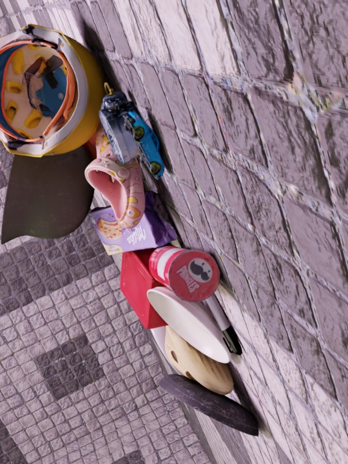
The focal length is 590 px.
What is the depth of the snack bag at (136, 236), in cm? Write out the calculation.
Endpoints: (104, 247), (172, 226)
Physical span ≈ 12.8 cm
Apparent span = √((172 - 104)² + (247 - 226)²) = 71 px
Depth = focal length · physical span / apparent span = 590 · 12.8 / 71 = 106.4 cm
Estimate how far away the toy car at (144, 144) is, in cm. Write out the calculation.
Endpoints: (129, 110), (163, 175)
Physical span ≈ 10.2 cm
Apparent span = √((163 - 129)² + (175 - 110)²) = 73 px
Depth = focal length · physical span / apparent span = 590 · 10.2 / 73 = 82.4 cm
